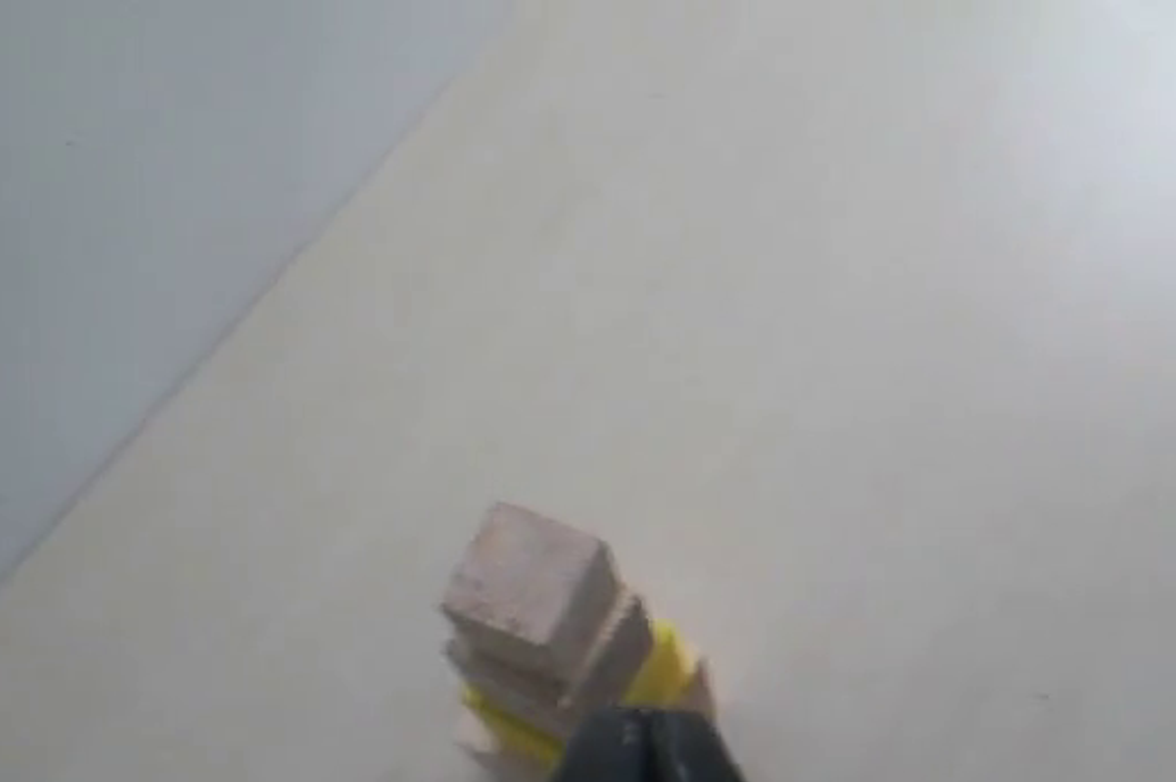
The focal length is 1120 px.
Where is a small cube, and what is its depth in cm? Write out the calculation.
Pixel: (535, 589)
Edge pixels: (464, 558), (602, 627)
Span in pixels = √((602 − 464)² + (627 − 558)²) = 154 px
Actual span ≈ 5.1 cm
Depth = focal length × actual span / span in pixels = 1120 × 5.1 / 154 = 37.1 cm
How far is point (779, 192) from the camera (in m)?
0.693
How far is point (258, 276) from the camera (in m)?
0.722
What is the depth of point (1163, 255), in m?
0.627
